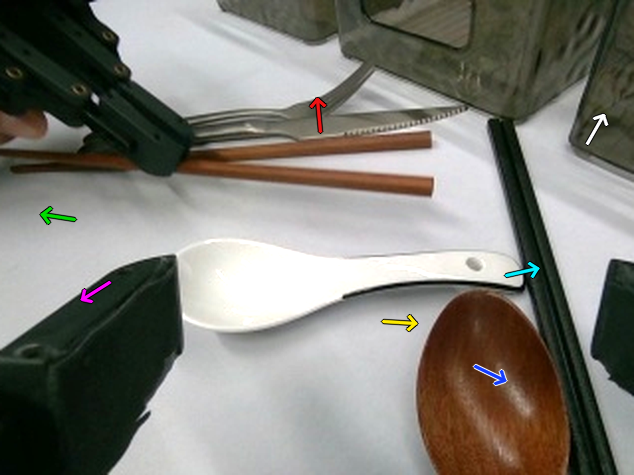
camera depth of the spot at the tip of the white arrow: 17.8cm
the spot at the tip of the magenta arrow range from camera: 7.1cm
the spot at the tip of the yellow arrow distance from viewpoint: 15.5cm
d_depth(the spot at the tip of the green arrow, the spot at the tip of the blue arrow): 11.5cm
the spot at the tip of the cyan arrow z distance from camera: 15.7cm
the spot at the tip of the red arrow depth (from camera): 26.4cm
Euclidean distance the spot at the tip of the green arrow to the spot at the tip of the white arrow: 28.3cm
